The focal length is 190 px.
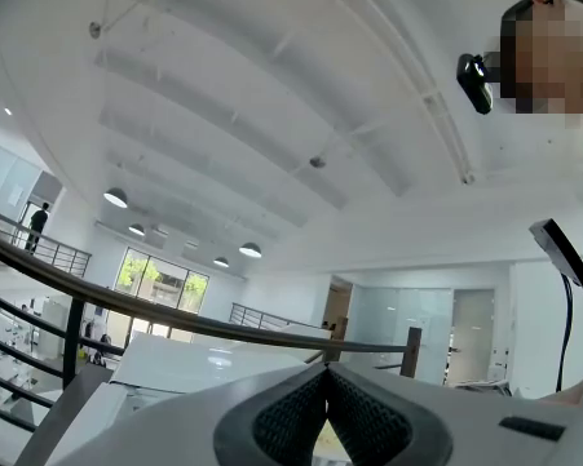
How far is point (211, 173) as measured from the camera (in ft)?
15.58

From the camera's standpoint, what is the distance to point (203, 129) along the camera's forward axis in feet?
12.49

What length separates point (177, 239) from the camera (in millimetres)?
6720

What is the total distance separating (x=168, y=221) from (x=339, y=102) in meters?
6.62

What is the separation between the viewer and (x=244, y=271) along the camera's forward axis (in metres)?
7.83

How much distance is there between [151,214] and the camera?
6641 millimetres

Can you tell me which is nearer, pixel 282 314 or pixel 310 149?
pixel 310 149

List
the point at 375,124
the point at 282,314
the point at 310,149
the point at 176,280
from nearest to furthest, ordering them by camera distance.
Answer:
the point at 375,124 < the point at 310,149 < the point at 282,314 < the point at 176,280

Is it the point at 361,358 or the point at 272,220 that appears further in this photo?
the point at 272,220

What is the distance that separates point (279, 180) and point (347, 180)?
5.090ft

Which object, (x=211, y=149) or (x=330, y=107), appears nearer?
(x=330, y=107)

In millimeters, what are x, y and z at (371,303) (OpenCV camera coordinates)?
(2272, 2023, 5025)

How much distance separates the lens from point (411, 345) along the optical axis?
7.025 ft

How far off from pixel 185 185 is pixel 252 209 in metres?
2.06

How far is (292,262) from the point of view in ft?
17.47

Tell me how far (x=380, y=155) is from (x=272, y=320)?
5269 millimetres

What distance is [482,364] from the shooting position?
2.29m

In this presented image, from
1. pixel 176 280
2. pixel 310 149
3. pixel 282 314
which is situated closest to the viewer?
pixel 310 149

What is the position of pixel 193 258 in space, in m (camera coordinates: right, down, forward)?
(-3.705, 0.878, 7.166)

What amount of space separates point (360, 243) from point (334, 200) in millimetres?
1283

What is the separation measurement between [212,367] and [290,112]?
3.48 metres

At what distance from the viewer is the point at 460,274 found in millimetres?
3199

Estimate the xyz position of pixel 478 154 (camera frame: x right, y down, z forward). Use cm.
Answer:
(250.9, -124.2, 194.6)
